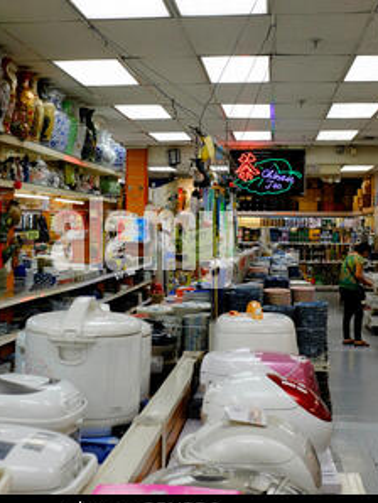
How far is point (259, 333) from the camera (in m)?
2.15
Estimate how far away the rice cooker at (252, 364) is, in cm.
178.4
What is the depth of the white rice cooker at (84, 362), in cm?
155.6
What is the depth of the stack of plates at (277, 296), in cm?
428.3
